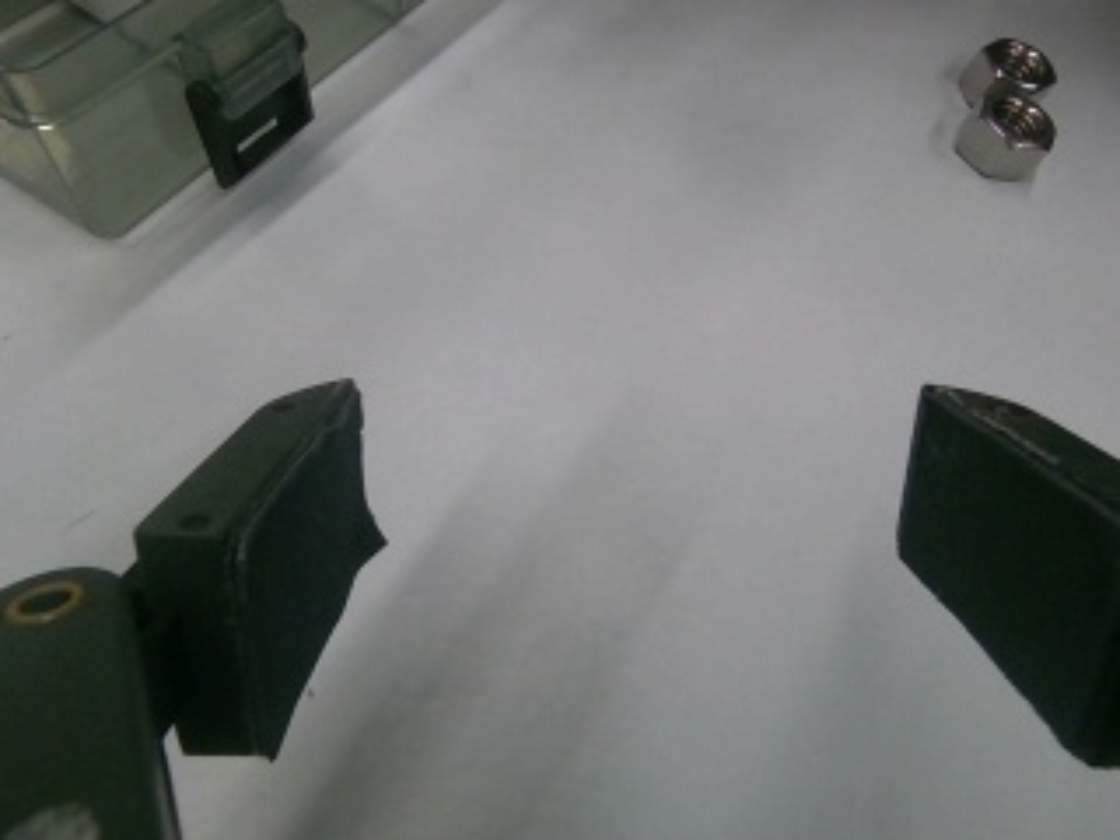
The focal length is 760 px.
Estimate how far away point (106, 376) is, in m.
0.141
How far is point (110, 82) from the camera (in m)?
0.129
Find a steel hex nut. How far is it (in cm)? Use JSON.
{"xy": [1006, 131], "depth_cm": 20.1}
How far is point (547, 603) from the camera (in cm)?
13.4
